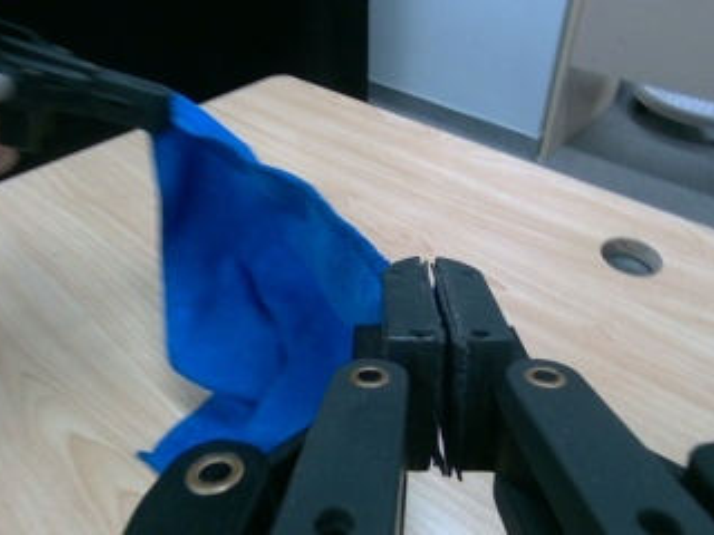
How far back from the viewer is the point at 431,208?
463 millimetres

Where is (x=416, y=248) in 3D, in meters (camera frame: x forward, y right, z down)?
(0.420, 0.052, -0.016)

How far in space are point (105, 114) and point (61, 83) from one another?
25 millimetres

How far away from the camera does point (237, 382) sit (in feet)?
1.00

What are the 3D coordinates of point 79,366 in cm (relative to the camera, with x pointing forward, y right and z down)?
(34.6, -19.2, 6.9)

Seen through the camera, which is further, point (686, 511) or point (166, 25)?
point (166, 25)

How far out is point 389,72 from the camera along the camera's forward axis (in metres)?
1.90

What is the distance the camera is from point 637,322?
346 mm

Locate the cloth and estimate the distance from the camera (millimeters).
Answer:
(251, 293), 314 millimeters

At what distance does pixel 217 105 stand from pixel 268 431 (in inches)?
19.75

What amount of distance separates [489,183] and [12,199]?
0.49 metres

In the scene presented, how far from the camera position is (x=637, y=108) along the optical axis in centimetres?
186.1

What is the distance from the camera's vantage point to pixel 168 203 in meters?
0.30

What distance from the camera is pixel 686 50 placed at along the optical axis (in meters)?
1.21

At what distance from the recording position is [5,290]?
1.337 feet

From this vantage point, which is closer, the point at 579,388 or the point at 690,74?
the point at 579,388

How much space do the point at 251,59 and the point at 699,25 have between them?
126.0 centimetres

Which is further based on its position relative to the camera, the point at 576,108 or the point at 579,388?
the point at 576,108
